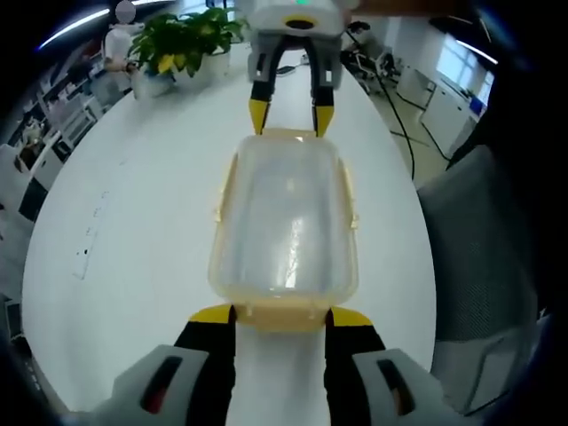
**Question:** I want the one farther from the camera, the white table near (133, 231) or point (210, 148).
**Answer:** Point (210, 148).

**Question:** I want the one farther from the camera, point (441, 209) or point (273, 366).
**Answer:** Point (441, 209).

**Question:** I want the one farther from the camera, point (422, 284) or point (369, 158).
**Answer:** Point (369, 158).

